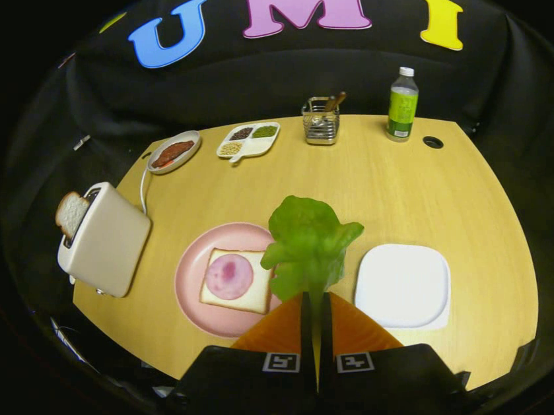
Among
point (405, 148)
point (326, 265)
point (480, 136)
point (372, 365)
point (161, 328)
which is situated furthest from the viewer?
point (480, 136)

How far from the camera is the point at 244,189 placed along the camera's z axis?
465 mm

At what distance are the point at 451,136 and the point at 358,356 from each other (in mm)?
645

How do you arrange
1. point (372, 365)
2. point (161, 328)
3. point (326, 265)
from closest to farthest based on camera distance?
1. point (372, 365)
2. point (326, 265)
3. point (161, 328)

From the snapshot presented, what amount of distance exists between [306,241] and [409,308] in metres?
0.20

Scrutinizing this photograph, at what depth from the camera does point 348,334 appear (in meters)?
0.08

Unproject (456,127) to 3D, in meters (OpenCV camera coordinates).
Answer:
(0.529, -0.297, 0.447)

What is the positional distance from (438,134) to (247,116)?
0.62 metres

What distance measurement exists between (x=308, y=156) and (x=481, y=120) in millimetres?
782

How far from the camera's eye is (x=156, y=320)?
310 millimetres

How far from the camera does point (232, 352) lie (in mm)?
68

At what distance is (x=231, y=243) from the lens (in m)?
0.36

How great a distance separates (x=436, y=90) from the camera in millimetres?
470

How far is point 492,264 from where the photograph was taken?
8.22 inches

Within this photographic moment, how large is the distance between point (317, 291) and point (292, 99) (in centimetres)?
67.2

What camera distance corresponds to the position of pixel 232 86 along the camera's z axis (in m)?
0.60

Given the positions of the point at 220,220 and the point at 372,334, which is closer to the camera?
the point at 372,334

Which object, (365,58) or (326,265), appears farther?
(365,58)

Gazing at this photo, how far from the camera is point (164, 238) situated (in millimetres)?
436

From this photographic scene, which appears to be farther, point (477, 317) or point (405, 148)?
point (405, 148)

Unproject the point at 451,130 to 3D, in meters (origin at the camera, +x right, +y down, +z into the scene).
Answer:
(0.495, -0.273, 0.441)

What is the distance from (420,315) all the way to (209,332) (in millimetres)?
296

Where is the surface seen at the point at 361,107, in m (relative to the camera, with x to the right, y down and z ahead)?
(0.260, -0.384, 0.601)
